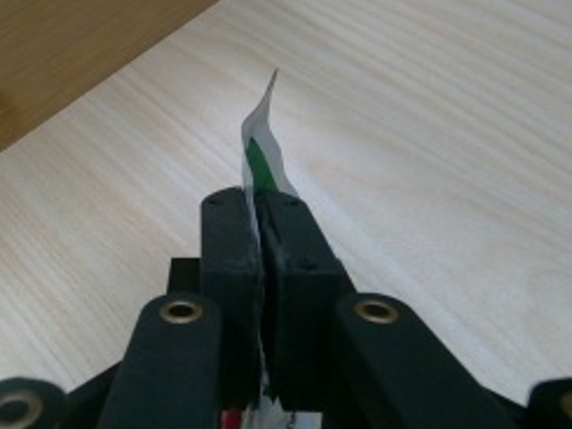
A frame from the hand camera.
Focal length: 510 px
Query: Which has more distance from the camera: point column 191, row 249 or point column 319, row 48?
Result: point column 319, row 48
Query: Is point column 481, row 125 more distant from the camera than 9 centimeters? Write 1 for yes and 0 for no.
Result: 1
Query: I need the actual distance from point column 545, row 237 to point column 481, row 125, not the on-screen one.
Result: 4.6 centimeters
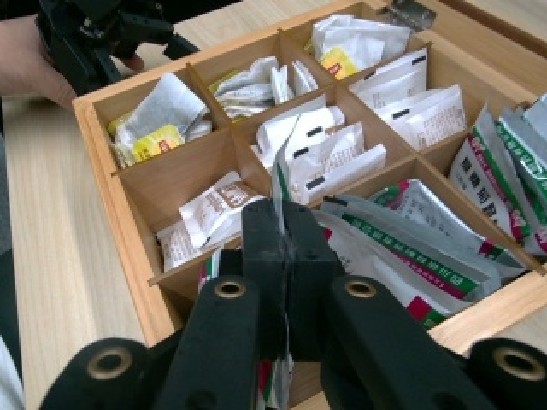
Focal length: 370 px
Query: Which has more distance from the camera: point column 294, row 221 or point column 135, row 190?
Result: point column 135, row 190
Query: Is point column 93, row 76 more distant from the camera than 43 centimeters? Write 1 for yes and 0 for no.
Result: 0
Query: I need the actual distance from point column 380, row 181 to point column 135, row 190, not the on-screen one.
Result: 13.1 centimeters
